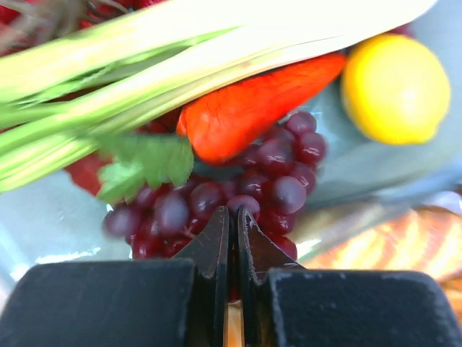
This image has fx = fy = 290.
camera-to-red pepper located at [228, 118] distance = 6.4 inches
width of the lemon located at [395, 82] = 3.0 inches
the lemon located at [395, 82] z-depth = 7.5 inches
